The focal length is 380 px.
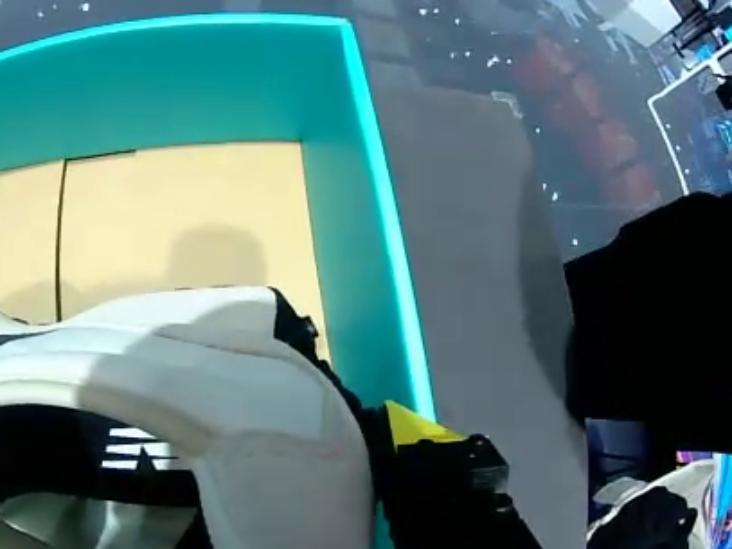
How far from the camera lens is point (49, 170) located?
0.762 ft

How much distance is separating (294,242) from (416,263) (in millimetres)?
109

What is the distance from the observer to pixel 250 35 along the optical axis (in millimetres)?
182

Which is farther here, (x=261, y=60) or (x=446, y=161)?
(x=446, y=161)

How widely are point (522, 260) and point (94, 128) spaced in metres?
0.408

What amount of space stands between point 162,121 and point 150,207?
68mm

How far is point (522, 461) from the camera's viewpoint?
323 mm

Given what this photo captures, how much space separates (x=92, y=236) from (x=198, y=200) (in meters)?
0.092

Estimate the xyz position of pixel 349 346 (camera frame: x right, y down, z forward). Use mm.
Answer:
(-10, 45, 236)

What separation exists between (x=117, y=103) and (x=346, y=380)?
249mm

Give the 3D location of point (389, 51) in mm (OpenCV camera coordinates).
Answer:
(28, -257, 387)

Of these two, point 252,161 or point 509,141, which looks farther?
point 509,141

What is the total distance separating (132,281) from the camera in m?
0.246

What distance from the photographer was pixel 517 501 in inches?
12.28

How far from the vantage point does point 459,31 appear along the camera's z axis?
44.7cm

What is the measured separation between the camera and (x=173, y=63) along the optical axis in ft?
0.610

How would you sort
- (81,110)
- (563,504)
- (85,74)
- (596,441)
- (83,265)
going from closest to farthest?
1. (85,74)
2. (81,110)
3. (83,265)
4. (563,504)
5. (596,441)

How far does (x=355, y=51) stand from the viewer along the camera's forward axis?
0.631ft

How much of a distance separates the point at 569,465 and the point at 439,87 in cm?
45.3

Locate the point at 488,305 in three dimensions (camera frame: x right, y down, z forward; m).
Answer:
(0.116, 0.029, 0.348)

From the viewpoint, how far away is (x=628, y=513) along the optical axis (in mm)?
739

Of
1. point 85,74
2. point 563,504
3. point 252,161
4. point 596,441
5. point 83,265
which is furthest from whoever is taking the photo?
point 596,441
